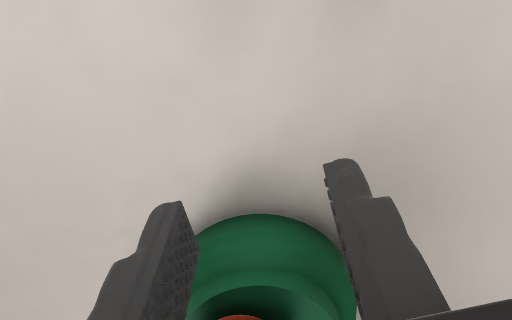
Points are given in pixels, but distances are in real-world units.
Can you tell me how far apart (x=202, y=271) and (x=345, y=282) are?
0.07m

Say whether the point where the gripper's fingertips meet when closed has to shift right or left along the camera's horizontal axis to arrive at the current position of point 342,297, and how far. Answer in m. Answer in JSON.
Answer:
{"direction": "right", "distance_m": 0.041}

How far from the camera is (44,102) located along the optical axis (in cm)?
22.2

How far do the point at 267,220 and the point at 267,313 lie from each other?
45mm

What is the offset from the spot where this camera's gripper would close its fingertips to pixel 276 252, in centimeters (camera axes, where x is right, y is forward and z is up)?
(0.9, 6.7, -2.7)

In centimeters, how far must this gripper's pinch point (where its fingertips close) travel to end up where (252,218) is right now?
8.4

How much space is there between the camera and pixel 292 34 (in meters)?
0.21

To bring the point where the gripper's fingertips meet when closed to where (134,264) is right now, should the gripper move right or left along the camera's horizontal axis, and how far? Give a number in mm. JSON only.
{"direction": "left", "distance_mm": 32}

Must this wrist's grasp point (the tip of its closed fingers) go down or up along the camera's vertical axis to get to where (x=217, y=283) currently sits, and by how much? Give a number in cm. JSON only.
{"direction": "down", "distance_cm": 4.0}

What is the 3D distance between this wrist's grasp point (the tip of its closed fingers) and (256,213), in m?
0.09

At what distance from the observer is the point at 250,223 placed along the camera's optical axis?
23.4cm

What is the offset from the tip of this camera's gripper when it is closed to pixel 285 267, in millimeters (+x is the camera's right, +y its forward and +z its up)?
(13, 65, -34)

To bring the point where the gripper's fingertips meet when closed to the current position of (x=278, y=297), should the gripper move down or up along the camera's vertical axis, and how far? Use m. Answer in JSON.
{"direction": "down", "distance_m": 0.045}

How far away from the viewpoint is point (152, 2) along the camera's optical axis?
0.20 meters

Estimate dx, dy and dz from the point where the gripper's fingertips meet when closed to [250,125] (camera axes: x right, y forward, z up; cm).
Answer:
(-0.3, 6.9, 3.2)

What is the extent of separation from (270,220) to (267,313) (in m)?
0.04

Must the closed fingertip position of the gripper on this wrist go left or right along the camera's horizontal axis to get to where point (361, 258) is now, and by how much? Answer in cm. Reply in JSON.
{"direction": "right", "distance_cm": 2.1}

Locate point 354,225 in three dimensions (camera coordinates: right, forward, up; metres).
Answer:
(0.023, 0.112, -0.015)

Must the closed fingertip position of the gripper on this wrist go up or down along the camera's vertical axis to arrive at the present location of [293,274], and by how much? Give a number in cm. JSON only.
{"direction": "down", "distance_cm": 3.7}

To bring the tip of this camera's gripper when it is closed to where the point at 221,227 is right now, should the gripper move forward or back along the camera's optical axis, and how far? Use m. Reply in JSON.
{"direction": "forward", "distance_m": 0.083}
